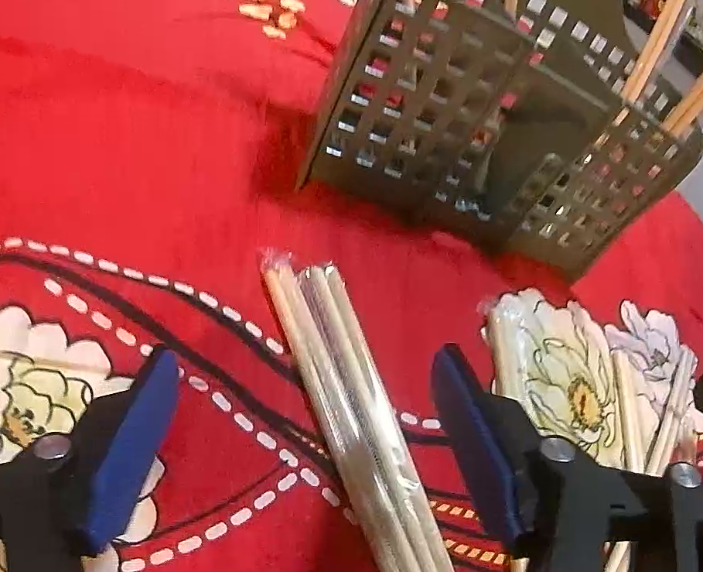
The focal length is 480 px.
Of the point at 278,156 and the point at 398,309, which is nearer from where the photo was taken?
the point at 398,309

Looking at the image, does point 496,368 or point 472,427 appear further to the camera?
point 496,368

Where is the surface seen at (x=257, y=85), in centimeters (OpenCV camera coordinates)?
(-4.9, -10.8, 23.8)

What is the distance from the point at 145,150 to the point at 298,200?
0.068 m

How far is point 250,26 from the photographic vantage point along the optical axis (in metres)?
0.279

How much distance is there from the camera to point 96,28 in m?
0.215

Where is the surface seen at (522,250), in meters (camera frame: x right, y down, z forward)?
(0.092, -0.017, 0.244)

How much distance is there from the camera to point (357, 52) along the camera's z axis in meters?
0.163

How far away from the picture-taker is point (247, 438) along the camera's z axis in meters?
0.136

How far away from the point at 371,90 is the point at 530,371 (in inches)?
5.27

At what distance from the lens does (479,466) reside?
3.44 inches

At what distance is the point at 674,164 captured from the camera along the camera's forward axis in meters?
0.190

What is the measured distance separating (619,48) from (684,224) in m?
0.268

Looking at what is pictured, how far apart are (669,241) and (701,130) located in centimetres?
19.9

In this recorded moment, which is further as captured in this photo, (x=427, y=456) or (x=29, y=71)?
(x=29, y=71)

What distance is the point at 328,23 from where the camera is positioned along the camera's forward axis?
0.321m

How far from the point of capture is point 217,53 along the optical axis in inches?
9.57

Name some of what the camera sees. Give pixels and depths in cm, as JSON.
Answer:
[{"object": "red flowered tablecloth", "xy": [33, 94], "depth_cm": 16.8}, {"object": "grey perforated utensil holder", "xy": [489, 117], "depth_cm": 18.3}]
